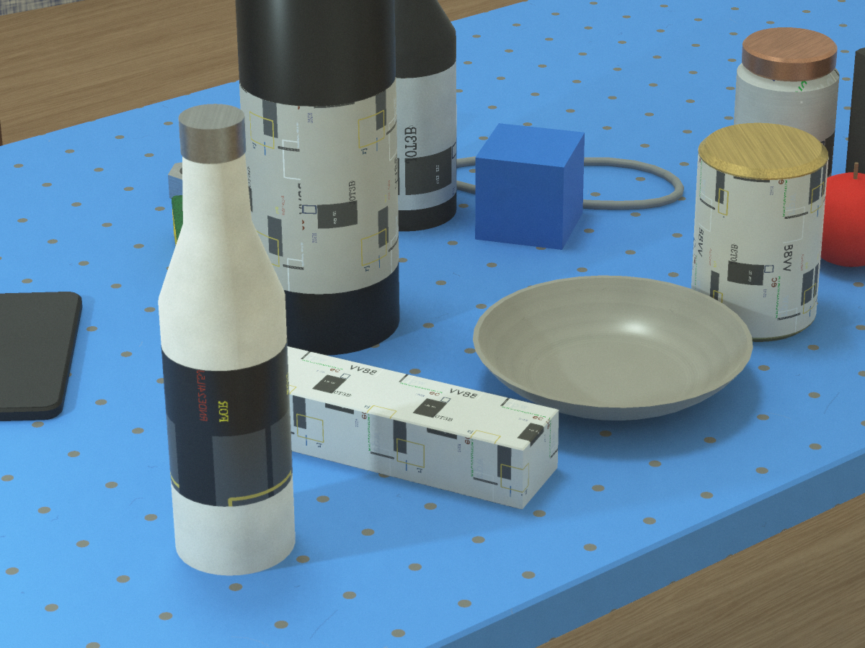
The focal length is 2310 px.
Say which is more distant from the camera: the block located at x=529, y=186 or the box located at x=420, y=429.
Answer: the block
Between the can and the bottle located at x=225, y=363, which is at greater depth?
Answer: the can
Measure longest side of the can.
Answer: 0.13 metres
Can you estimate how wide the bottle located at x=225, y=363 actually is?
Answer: 0.06 metres
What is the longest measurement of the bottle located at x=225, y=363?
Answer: 0.24 metres
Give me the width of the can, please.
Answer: 0.07 metres
